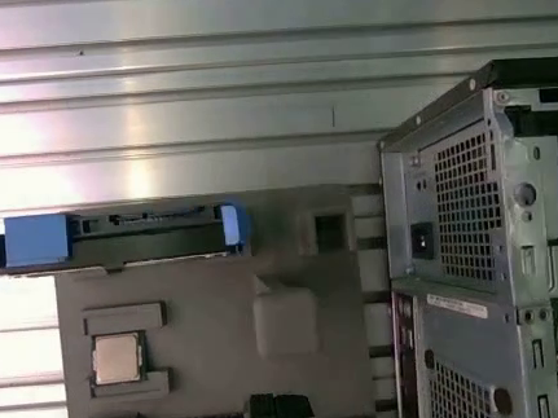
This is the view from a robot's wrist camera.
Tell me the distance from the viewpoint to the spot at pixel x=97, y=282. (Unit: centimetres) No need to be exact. Roughly 36 cm from the viewpoint.
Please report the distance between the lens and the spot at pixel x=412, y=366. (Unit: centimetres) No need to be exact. The spot at pixel x=412, y=366 sits about 34 cm away.
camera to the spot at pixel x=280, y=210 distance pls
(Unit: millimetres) 374 mm.
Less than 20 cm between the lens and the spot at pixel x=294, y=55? No.
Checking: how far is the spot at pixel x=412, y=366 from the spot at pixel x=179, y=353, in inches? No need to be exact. approx 6 in
